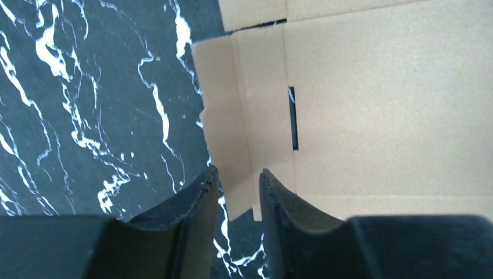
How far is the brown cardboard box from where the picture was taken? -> 172 mm
